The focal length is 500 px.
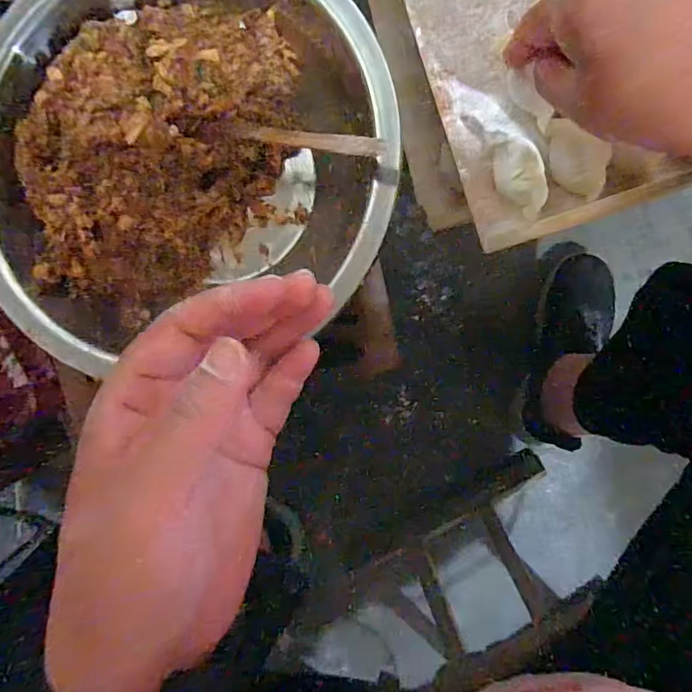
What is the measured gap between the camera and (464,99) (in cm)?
30.7

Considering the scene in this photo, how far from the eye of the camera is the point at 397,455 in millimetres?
732

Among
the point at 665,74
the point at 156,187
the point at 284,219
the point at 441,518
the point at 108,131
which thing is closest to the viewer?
the point at 665,74

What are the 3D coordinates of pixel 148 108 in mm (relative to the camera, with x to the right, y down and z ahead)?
(-114, -139, 291)

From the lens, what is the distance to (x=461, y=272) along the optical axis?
28.03 inches

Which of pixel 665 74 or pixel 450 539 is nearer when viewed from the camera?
pixel 665 74

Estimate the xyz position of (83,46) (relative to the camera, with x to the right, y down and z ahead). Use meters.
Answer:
(-0.145, -0.167, 0.279)

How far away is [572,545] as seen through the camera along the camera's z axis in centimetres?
72.6

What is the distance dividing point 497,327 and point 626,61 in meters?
0.543

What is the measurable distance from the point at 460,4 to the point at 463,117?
72 mm

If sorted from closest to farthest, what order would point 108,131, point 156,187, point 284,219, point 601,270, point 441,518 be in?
point 108,131 → point 156,187 → point 284,219 → point 601,270 → point 441,518

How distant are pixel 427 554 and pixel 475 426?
18.9cm

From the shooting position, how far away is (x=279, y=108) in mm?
345

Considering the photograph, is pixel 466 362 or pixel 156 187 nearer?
pixel 156 187

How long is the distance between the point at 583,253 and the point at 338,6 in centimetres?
53.3

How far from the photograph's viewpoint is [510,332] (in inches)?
28.47

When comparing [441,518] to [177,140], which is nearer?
[177,140]

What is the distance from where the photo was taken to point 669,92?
19.8cm

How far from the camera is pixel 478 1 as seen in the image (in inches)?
11.74

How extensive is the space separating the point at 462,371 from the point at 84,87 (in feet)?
1.906

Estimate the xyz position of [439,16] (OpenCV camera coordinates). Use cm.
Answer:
(6.0, -21.1, 29.9)

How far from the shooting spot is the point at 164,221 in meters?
0.332

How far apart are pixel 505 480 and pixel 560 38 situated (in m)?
0.631
